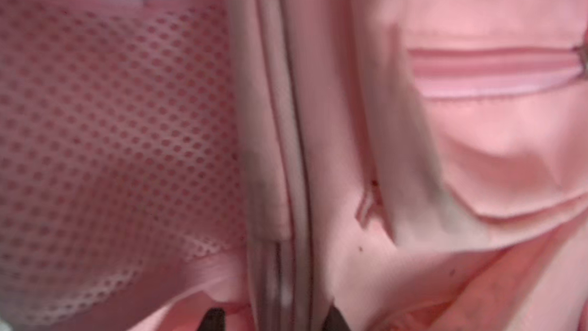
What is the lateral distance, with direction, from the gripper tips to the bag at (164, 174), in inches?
1.1in to the left
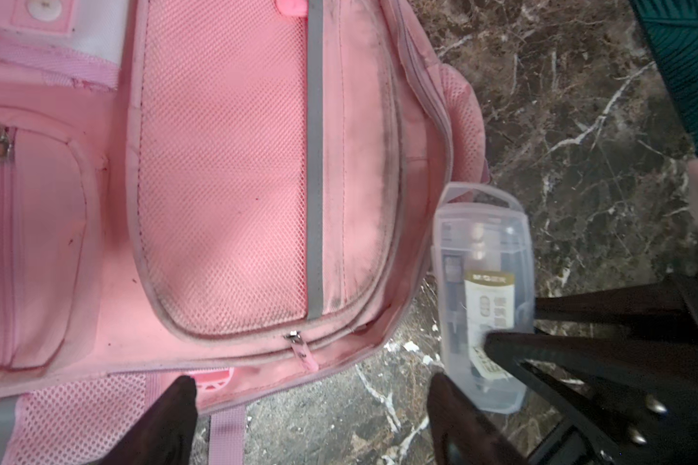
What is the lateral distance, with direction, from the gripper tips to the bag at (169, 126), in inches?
2.7in to the left
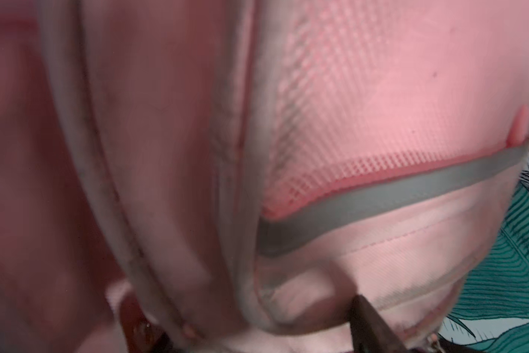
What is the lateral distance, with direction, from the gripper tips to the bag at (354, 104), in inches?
0.7in to the right
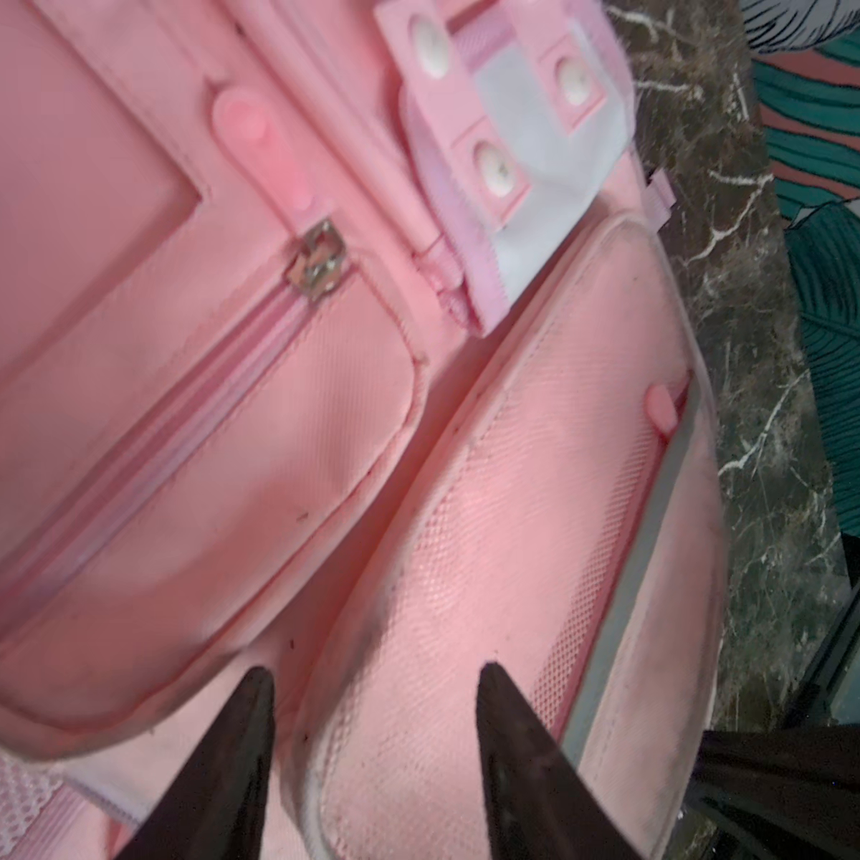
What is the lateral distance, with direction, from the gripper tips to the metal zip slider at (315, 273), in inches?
0.4in to the left
